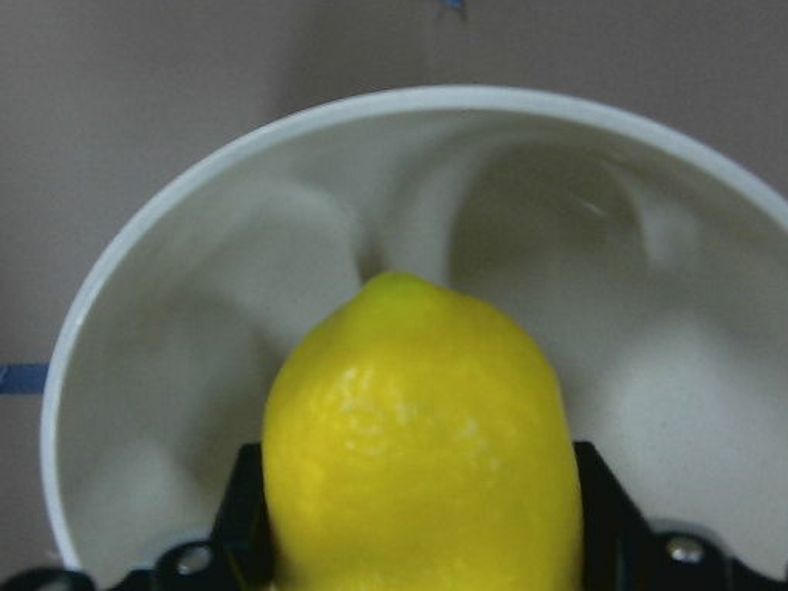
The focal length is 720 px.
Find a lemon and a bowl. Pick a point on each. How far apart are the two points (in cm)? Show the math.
Lemon: pixel (418, 463), depth ≈ 12.8 cm
Bowl: pixel (688, 305), depth ≈ 17.7 cm
Gap across the image ≈ 7.4 cm
Depth gap = 17.7 - 12.8 = 4.9 cm
Straight-line distance = √(gap across the image² + depth gap²) = √(7.4² + 4.9²) = 8.9 cm
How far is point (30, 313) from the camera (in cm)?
20.8
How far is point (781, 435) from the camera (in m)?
0.176
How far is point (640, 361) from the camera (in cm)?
18.7
